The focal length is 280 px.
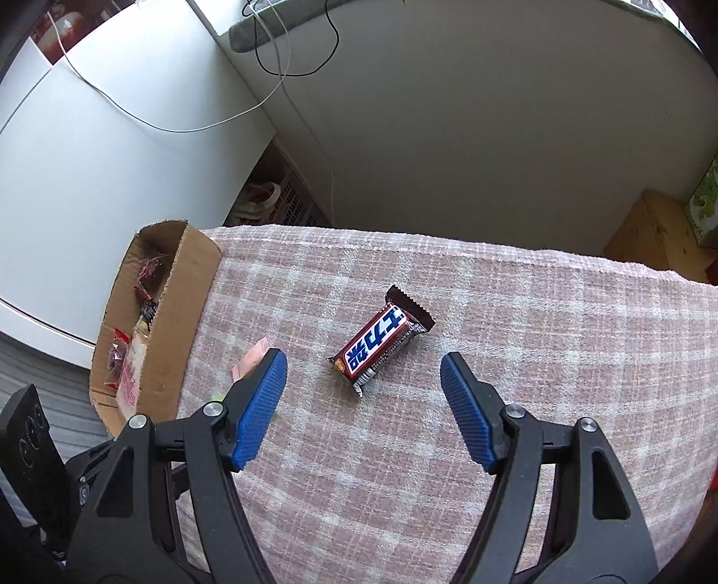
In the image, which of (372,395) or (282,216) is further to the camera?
(282,216)

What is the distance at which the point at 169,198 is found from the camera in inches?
15.79

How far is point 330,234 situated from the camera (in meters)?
0.261

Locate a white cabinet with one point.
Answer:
(112,148)

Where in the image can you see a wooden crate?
(651, 234)

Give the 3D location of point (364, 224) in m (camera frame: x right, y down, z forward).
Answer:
(0.011, -0.195, 0.897)

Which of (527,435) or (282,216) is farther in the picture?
(282,216)

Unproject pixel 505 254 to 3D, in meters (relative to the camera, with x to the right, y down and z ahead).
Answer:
(0.114, -0.023, 0.197)

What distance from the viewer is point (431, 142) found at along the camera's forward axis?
0.522 m

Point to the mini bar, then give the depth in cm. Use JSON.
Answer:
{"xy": [382, 341], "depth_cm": 18.1}

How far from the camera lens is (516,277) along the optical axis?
0.187m

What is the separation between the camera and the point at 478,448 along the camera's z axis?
0.226 feet

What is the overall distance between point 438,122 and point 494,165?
16.2 centimetres

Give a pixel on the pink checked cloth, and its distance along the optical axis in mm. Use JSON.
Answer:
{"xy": [493, 315], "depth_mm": 183}

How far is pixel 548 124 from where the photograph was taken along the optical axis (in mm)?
376

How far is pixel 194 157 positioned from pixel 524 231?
2.732 ft

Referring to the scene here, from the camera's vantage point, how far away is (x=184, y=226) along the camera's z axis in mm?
259

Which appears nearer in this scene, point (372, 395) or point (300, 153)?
point (372, 395)

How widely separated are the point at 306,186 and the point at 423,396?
784 millimetres

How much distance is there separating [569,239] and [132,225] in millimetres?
1046

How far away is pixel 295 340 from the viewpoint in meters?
0.225
